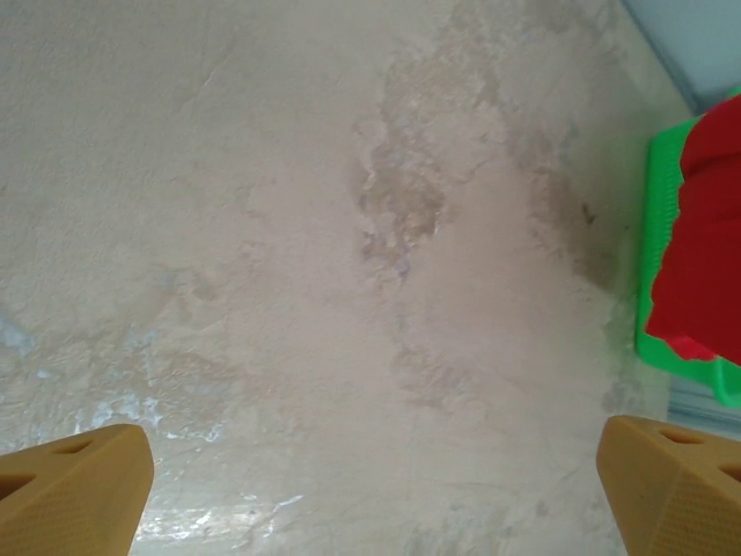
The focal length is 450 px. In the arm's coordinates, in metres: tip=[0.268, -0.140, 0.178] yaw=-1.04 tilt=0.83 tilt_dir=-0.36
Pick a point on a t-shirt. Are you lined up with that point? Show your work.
T-shirt: at (701, 243)
Where the gripper would land, going straight down: (151, 351)
Offset right in the image ≈ 0.343 m
Offset up in the image ≈ 0.065 m
Image right, in the arm's axes = (cos(yaw), sin(yaw)) = (cos(-1.04), sin(-1.04)) = (0.506, -0.862)
Image up, in the arm's axes = (-sin(yaw), cos(yaw)) = (0.862, 0.506)
Move = offset right × image right + offset up × image up = 0.343 × (0.506, -0.862) + 0.065 × (0.862, 0.506) = (0.230, -0.263) m
Target = tip + move = (0.268, -0.140) + (0.230, -0.263) = (0.498, -0.403) m
Length of the move = √(0.230² + (-0.263)²) = 0.349 m
Lined up (within 0.02 m)? 0.349 ≥ 0.02, so no
